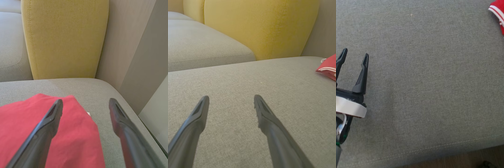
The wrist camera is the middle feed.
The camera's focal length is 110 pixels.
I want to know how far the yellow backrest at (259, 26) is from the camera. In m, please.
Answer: Depth: 0.650 m.
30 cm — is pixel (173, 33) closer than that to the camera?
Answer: No
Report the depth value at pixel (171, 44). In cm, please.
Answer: It's 46.8 cm away.
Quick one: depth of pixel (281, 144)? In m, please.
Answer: Around 0.064 m.
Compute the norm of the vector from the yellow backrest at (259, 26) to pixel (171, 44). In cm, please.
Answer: roughly 45.9 cm
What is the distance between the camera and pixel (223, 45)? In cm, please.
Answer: About 57.2 cm from the camera.
